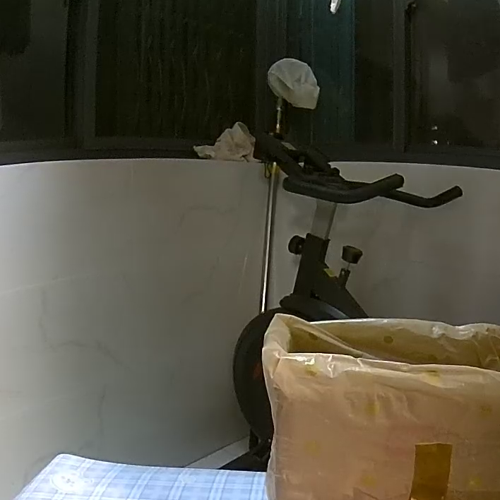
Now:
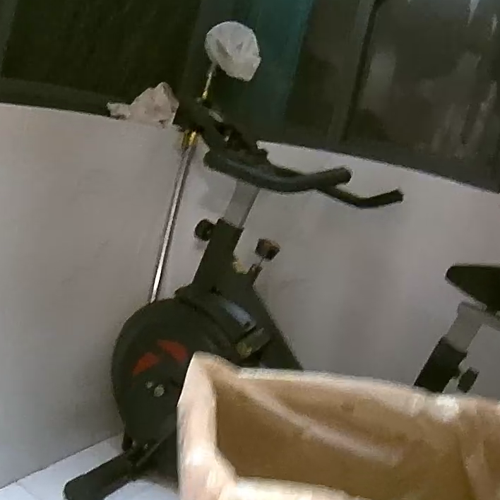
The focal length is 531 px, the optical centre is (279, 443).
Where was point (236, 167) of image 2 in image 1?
[308, 186]
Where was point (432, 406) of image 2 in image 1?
[452, 330]
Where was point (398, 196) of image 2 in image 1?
[458, 192]
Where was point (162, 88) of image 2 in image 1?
[238, 127]
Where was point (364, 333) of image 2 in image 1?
[451, 318]
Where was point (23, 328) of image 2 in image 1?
[151, 346]
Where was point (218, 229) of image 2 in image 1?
[308, 242]
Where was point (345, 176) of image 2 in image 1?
[400, 180]
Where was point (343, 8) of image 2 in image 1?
[381, 29]
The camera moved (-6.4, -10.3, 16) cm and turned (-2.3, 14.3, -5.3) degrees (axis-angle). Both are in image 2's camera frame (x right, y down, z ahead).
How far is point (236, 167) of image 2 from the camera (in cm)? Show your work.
In image 1: (308, 186)
Lens distortion: too large to triangulate
Depth ≈ 89.8 cm
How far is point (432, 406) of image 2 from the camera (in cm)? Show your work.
In image 1: (452, 330)
Lens distortion: too large to triangulate
Depth ≈ 41.0 cm
